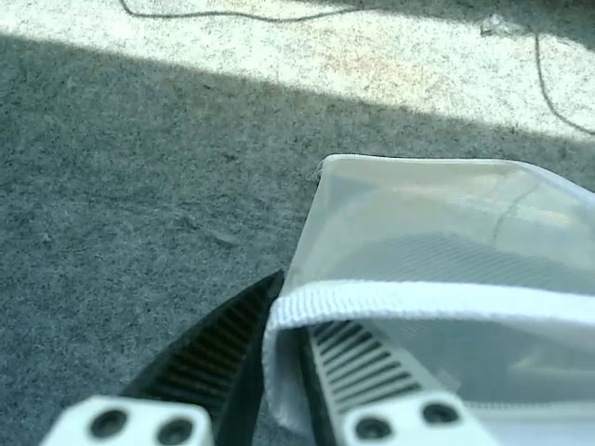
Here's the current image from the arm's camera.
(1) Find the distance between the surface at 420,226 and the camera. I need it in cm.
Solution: Looking through the camera, the surface at 420,226 is about 26.8 cm away.
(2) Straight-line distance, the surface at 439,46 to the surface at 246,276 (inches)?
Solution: The surface at 246,276 lies at a distance from the surface at 439,46 of about 8.3 in.
